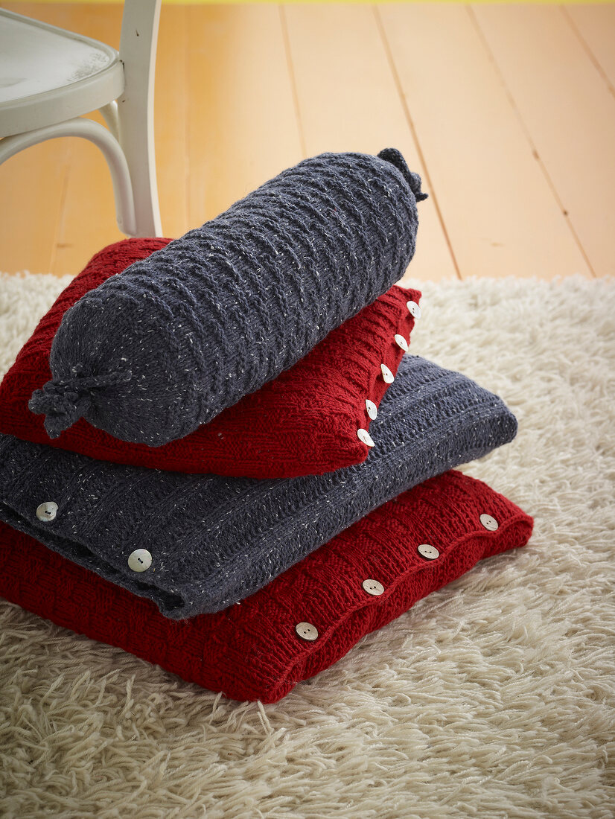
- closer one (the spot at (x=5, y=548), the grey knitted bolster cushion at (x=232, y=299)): The grey knitted bolster cushion at (x=232, y=299)
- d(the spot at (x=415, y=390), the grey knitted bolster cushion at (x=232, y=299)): 0.36 meters
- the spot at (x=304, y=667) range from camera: 1.30 meters
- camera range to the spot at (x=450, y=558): 1.42 meters
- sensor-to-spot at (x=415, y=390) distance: 1.47 meters
